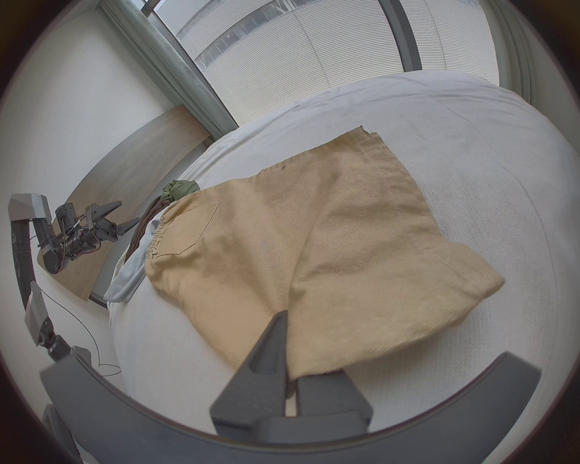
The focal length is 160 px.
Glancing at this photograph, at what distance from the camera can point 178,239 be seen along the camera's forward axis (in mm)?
208

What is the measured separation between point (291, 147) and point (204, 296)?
30.5 cm

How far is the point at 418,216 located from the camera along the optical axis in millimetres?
87

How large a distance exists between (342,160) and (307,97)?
888 mm

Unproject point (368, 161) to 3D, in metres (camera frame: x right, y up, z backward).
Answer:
(0.075, 0.068, -0.132)

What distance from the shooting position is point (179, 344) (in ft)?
0.47

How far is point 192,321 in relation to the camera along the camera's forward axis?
0.407 feet

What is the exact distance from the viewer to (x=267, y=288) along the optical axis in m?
0.11

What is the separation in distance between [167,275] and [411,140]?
38.8 cm

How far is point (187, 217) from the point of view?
0.25 m

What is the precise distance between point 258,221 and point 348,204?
0.309ft

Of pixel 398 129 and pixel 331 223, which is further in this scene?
pixel 398 129

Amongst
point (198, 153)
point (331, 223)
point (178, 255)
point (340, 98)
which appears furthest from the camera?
point (198, 153)

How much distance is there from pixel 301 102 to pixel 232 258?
2.865 ft

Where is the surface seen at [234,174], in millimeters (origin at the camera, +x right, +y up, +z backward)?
(-134, 144, -363)

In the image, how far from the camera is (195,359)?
12.3cm

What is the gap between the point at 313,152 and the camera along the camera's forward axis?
193 mm

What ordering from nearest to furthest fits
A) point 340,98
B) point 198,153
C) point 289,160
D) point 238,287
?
point 238,287 < point 289,160 < point 340,98 < point 198,153

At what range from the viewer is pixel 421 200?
9.3 cm

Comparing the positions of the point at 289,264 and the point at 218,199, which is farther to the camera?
the point at 218,199

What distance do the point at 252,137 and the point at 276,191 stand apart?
1.536 ft

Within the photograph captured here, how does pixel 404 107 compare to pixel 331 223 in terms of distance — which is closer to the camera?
pixel 331 223

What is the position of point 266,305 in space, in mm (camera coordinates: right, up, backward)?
(-17, -54, -110)
